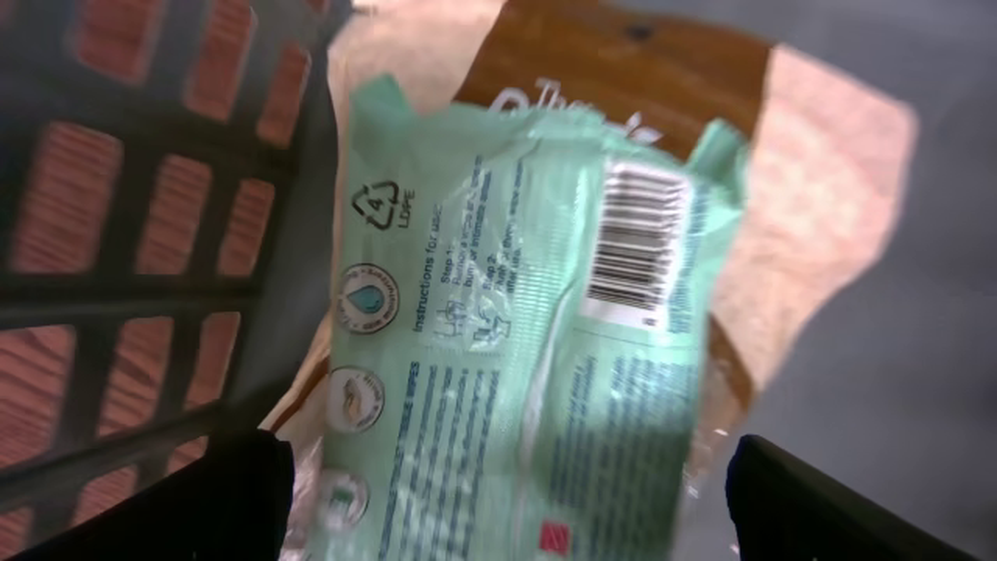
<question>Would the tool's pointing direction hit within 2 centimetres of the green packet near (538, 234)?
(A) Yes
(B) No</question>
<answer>B</answer>
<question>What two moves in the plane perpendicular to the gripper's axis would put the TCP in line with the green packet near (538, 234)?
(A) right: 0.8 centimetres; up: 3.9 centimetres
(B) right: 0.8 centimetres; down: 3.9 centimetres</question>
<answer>A</answer>
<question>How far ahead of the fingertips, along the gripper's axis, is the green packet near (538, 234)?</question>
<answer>1.8 centimetres</answer>
